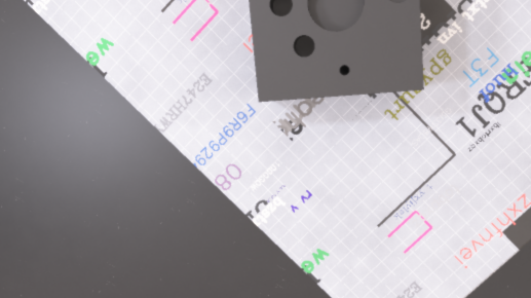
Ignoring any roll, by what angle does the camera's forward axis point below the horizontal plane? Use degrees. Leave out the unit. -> 78
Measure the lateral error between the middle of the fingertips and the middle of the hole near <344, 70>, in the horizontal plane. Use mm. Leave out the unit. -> 75
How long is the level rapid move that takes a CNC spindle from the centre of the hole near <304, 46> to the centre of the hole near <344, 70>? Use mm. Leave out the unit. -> 33
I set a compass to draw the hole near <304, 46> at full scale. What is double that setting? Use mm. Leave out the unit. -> 15
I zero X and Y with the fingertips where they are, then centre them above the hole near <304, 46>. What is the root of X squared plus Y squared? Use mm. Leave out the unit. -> 97
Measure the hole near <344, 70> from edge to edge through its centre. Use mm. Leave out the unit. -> 7
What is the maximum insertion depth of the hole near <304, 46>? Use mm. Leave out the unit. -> 19
